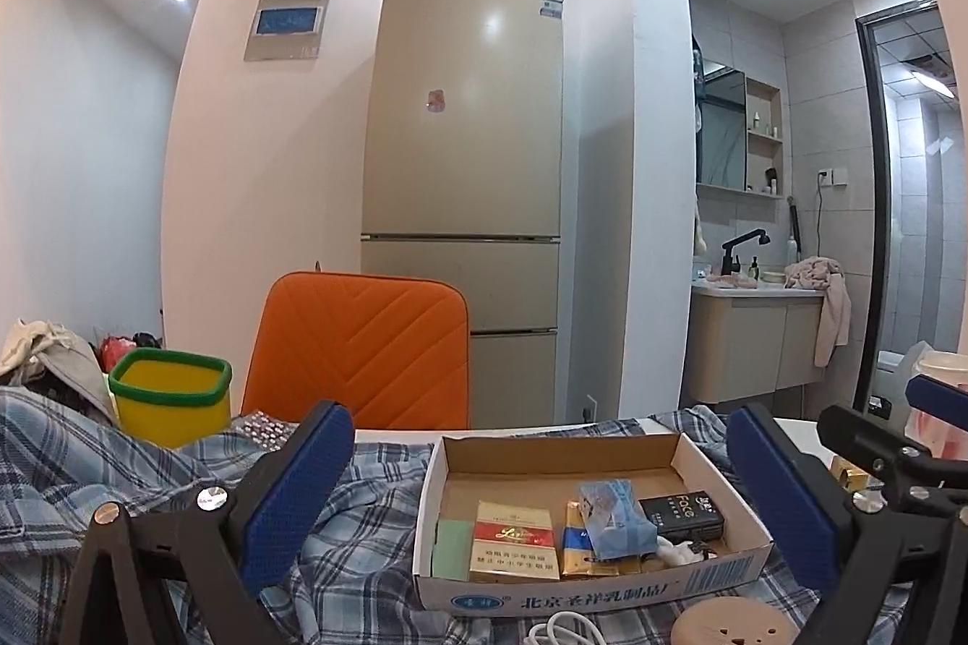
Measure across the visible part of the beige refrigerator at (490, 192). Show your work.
True size ≈ 50.7 cm
Endpoints: (364, 192), (559, 193)
Apparent size = √((559 − 364)² + (193 − 192)²) = 195 px
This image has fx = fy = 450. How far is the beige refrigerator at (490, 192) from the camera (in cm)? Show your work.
Depth = focal length × true size / apparent size = 450 × 50.7 / 195 = 117.0 cm
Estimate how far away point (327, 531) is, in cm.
28.0
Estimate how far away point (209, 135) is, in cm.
129.0
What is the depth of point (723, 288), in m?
1.44
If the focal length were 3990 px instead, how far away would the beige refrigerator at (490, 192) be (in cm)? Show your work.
Depth = focal length × true size / apparent size = 3990 × 50.7 / 195 = 1037.4 cm
